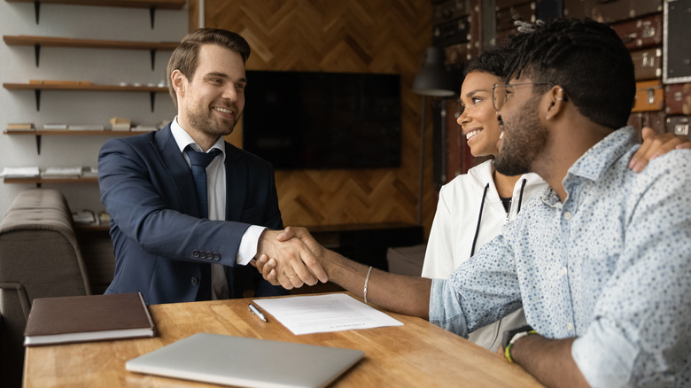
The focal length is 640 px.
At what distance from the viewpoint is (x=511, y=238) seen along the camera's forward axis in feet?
4.56

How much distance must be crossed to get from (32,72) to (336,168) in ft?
8.56

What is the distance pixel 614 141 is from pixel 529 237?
0.28 m

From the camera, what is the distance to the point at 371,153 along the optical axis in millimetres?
5855

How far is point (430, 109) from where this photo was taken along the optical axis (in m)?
6.01

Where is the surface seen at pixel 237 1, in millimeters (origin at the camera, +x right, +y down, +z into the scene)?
(-901, -1612, 5352)

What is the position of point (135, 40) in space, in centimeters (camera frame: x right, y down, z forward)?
(-173, -127, 527)

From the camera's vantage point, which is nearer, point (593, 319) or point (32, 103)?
point (593, 319)

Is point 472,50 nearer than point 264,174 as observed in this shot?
No

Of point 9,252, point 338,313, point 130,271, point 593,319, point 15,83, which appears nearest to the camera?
point 593,319

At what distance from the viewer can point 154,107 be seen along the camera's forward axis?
17.5ft

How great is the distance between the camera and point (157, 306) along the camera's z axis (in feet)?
4.83

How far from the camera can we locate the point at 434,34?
19.6 feet

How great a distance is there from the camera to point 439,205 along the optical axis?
6.75 feet

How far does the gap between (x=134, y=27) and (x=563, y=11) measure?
3.35 m

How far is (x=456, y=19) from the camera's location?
18.3 feet

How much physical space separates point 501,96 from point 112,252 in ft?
11.9

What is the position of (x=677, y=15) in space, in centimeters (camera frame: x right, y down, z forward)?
(177, -95, 341)

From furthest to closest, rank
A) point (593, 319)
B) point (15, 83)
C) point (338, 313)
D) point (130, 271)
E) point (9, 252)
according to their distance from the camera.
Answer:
point (15, 83) > point (9, 252) > point (130, 271) > point (338, 313) > point (593, 319)

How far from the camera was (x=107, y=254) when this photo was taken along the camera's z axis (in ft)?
14.3

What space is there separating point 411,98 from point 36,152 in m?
3.26

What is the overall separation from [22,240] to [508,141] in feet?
6.02

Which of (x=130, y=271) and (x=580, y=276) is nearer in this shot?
(x=580, y=276)
